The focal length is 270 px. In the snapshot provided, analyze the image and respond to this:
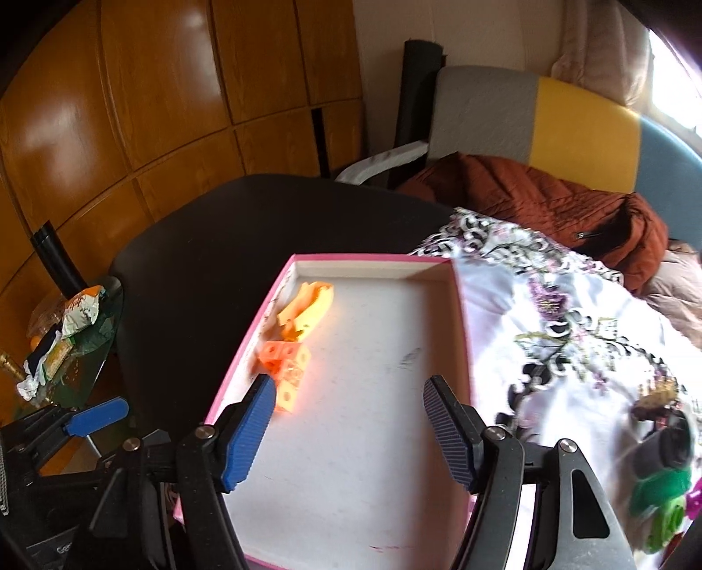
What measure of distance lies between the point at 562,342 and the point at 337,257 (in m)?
0.270

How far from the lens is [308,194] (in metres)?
0.530

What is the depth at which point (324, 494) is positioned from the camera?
155 mm

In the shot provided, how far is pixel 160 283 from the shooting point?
1.236 feet

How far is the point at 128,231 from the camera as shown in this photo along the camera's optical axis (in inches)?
23.57

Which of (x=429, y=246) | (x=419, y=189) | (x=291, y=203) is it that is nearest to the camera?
(x=429, y=246)

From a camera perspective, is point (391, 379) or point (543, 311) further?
point (543, 311)

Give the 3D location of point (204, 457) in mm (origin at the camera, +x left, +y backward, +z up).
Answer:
(41, -60, -43)

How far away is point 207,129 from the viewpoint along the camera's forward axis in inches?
26.00

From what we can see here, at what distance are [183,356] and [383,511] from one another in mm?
256

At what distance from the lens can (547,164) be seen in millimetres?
575

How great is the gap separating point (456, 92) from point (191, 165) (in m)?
0.936

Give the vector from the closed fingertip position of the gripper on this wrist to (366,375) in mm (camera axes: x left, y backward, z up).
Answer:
(-14, -93, -21)

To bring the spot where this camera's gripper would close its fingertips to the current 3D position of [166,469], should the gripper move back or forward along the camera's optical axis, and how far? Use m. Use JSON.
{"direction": "back", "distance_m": 0.075}

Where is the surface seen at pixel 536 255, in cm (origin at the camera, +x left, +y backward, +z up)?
(-26.1, -30.6, 7.1)

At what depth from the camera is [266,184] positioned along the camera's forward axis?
62.2cm

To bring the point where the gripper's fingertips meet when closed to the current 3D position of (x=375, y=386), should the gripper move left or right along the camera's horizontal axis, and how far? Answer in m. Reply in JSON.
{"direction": "right", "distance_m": 0.021}

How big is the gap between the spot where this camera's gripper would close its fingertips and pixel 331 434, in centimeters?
8.5

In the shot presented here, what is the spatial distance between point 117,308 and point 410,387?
0.495 meters

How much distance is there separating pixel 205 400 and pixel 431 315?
23.5 centimetres

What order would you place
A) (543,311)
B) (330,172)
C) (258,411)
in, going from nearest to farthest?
(258,411)
(543,311)
(330,172)

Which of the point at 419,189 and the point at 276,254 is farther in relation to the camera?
the point at 419,189

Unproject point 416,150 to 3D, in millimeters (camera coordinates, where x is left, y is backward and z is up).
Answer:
(-234, -806, 544)

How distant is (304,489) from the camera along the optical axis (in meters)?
0.159

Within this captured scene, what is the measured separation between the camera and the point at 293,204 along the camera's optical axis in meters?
0.501

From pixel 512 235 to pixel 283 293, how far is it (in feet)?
1.042

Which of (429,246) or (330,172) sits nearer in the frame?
(429,246)
